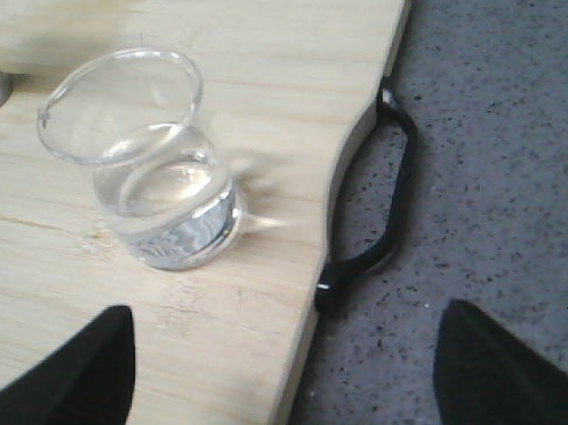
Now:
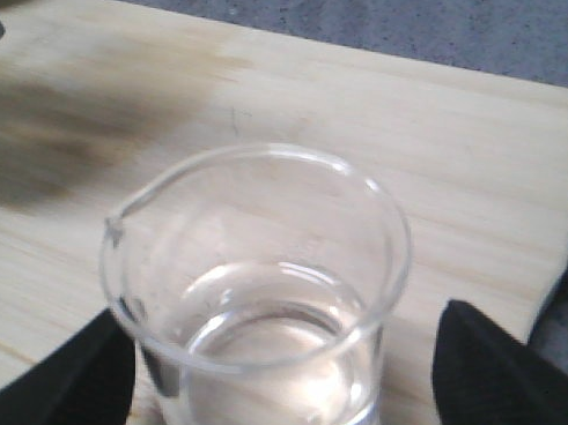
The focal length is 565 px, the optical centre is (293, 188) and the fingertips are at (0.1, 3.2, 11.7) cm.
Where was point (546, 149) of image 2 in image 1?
[371, 20]
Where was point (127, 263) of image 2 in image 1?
[57, 135]
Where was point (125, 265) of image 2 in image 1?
[55, 136]
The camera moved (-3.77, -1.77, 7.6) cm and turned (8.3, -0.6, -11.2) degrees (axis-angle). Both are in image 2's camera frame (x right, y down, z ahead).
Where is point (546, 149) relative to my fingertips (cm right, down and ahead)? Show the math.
In image 1: (371, 20)
Lens distortion: small
Corrected for the turn = (371, 20) rotated by (-8.3, 0.6, 11.2) degrees = (397, 123)
Disparity in x = 397 - 546 = -149 px
Pixels from centre = 397 - 293 = 104 px
Depth = (focal length * move right - pixels from centre * move ahead) / disparity = (565 * (-3.77) - 104 * 7.6) / (-149) = (-2130.05 - 790.4) / (-149) = -2920.45 / (-149) = 19.6 cm
Right of the camera = (x - centre x) * depth / focal length = (546 - 293) * 19.6 / 565 = 8.8 cm
Down from the camera = (y - centre y) * depth / focal length = (149 - 188) * 19.6 / 565 = -1.4 cm
From the fingertips = (right, down, depth) - fingertips = (8.8, -1.4, 19.6) - (0.1, 3.2, 11.7) = (8.7, -4.6, 7.9) cm
Would closing now pinch that exact spot? no
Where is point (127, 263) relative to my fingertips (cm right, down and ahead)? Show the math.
In image 1: (57, 135)
Lens distortion: small
Corrected for the turn = (57, 135) rotated by (-8.3, 0.6, 11.2) degrees = (73, 173)
Disparity in y = 173 - 263 = -90 px
Pixels from centre = 173 - 188 = -15 px
Depth = (focal length * move down - pixels from centre * move ahead) / disparity = (565 * (-1.77) - (-15) * 7.6) / (-90) = (-1000.05 - (-114)) / (-90) = -886.05 / (-90) = 9.8 cm
Right of the camera = (x - centre x) * depth / focal length = (127 - 293) * 9.8 / 565 = -2.9 cm
Down from the camera = (y - centre y) * depth / focal length = (263 - 188) * 9.8 / 565 = 1.3 cm
From the fingertips = (right, down, depth) - fingertips = (-2.9, 1.3, 9.8) - (0.1, 3.2, 11.7) = (-3.0, -1.9, -1.9) cm
Would closing now pinch that exact spot? no
